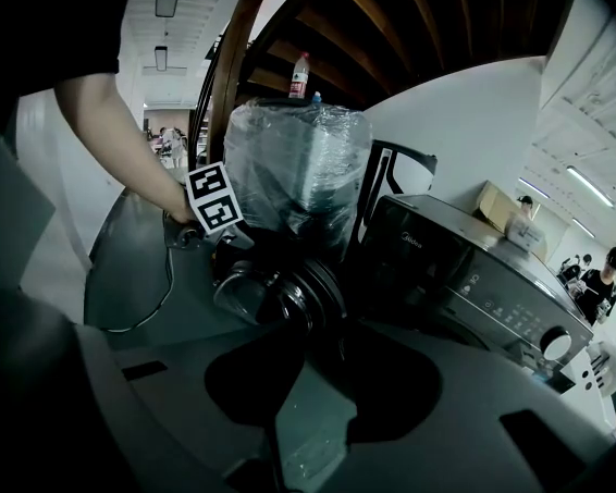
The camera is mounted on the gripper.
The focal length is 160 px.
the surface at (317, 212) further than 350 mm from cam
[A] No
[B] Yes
[B] Yes
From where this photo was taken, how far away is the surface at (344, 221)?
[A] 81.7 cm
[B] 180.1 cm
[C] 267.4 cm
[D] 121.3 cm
[A] 81.7 cm
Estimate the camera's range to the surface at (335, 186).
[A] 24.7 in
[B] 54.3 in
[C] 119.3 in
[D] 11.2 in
[A] 24.7 in
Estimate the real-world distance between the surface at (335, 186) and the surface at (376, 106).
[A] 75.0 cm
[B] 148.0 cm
[B] 148.0 cm
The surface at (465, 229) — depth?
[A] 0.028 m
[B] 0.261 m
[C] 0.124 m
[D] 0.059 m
[B] 0.261 m
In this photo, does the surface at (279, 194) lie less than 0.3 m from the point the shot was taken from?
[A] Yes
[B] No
[B] No
